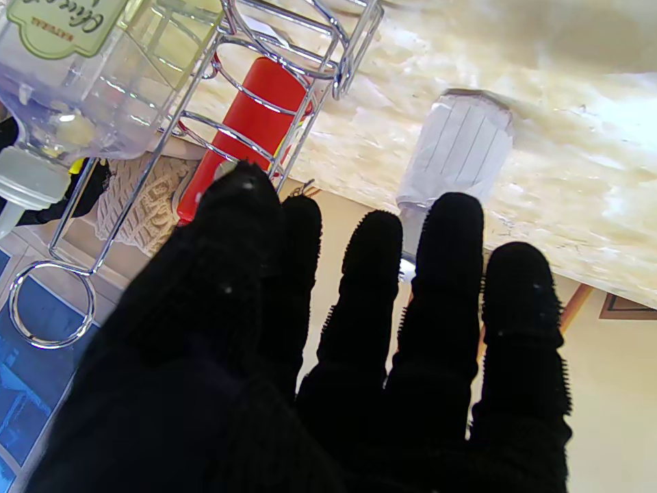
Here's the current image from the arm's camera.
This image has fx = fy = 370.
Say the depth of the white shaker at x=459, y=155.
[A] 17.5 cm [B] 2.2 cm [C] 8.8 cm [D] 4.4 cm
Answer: A
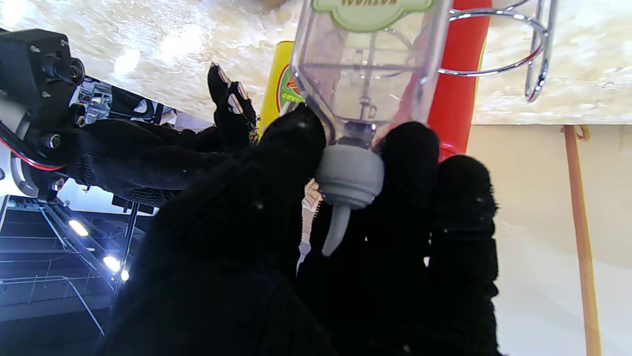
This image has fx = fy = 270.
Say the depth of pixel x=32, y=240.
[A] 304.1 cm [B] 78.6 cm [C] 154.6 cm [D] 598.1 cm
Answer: A
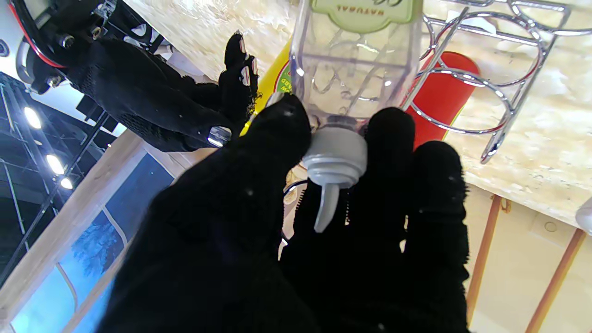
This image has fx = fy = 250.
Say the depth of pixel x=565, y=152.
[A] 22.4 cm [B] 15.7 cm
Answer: A
